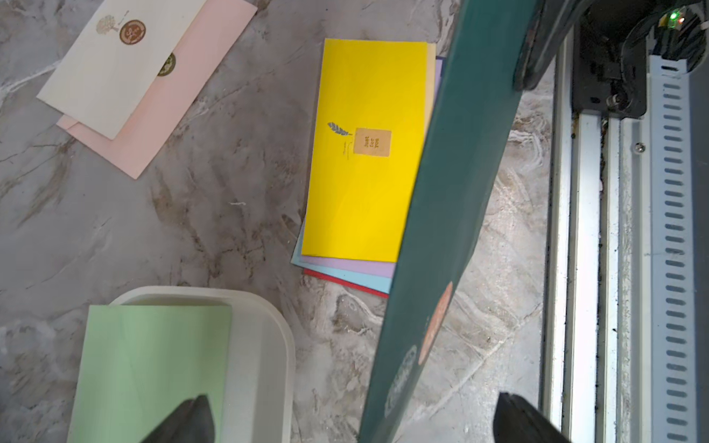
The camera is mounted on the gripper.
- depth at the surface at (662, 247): 14 inches
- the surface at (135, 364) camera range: 11 inches
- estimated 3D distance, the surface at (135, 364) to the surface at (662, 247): 19 inches
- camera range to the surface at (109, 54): 15 inches
